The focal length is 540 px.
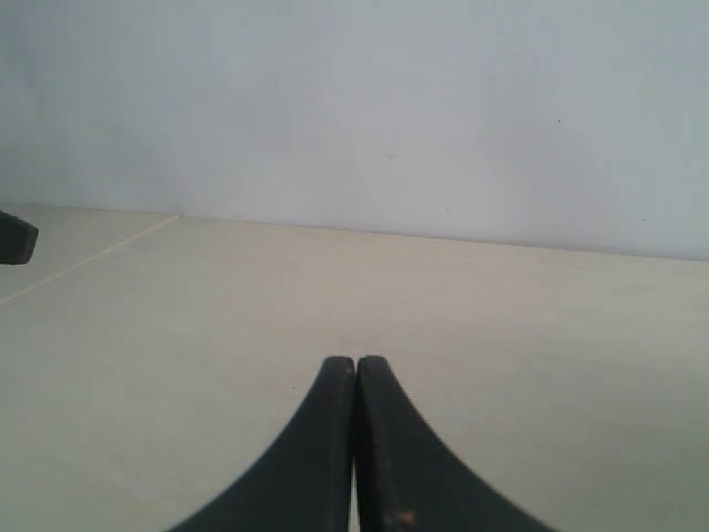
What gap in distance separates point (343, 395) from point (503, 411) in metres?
0.406

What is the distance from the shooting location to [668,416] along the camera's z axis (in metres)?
0.431

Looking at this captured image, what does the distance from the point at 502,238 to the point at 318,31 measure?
0.386 m

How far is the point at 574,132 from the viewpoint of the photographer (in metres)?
0.654

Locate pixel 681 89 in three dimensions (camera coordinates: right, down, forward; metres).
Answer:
(0.345, -0.162, 0.577)

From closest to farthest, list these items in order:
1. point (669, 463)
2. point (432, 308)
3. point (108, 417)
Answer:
1. point (669, 463)
2. point (108, 417)
3. point (432, 308)

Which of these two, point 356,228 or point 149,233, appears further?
point 149,233

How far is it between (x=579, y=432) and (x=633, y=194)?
1.120ft

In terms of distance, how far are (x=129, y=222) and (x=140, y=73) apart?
31.2 cm

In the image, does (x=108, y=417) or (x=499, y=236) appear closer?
(x=108, y=417)

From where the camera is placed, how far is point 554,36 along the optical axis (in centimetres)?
61.5

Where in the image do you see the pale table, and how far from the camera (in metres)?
(531, 333), 0.559 metres

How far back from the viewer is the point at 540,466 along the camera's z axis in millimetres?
407

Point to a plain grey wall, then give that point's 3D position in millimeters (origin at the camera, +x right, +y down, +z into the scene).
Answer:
[387, 111], at (49, -186, 767)

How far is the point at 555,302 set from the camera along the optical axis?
23.82 inches

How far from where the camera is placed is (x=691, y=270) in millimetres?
619

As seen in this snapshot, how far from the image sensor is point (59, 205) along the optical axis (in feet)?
4.397

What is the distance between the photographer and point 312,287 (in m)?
0.730

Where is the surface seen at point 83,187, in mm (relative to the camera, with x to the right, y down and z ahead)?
(-609, -128, 1248)
